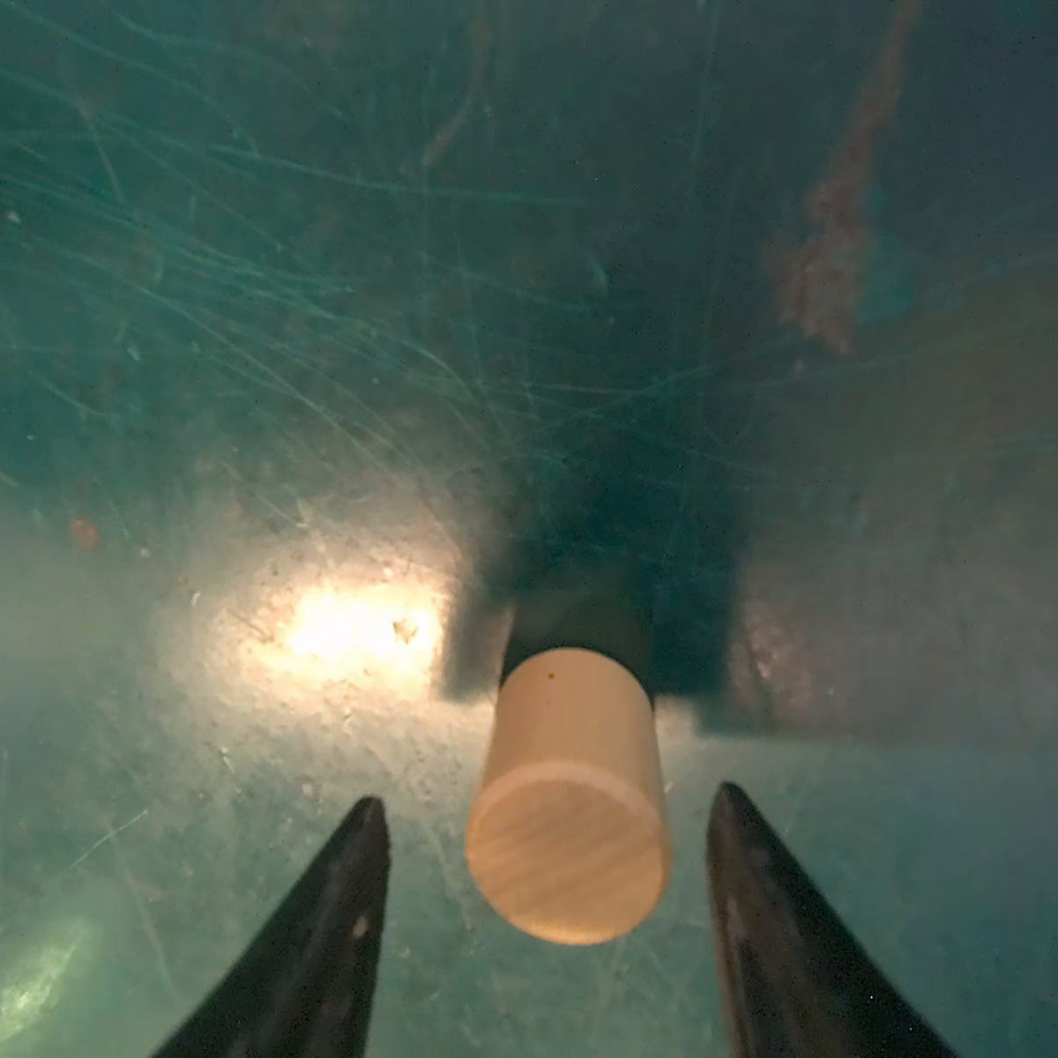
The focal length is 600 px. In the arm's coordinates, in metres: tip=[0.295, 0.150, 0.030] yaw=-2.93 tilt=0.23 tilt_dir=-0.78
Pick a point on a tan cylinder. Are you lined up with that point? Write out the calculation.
Tan cylinder: at (567, 808)
Where the gripper would land: (526, 826)
Offset right in the image ≈ 0.008 m
Offset up in the image ≈ 0.012 m
Image right, in the arm's axes = (cos(yaw), sin(yaw)) = (cos(-2.93), sin(-2.93)) = (-0.978, -0.210)
Image up, in the arm's axes = (-sin(yaw), cos(yaw)) = (0.210, -0.978)
Move = offset right × image right + offset up × image up = 0.008 × (-0.978, -0.210) + 0.012 × (0.210, -0.978) = (-0.005, -0.013) m
Target = tip + move = (0.295, 0.150) + (-0.005, -0.013) = (0.290, 0.137) m
Distance to move = √((-0.005)² + (-0.013)²) = 0.014 m
Lined up (within 0.02 m)? 0.014 < 0.02, so yes
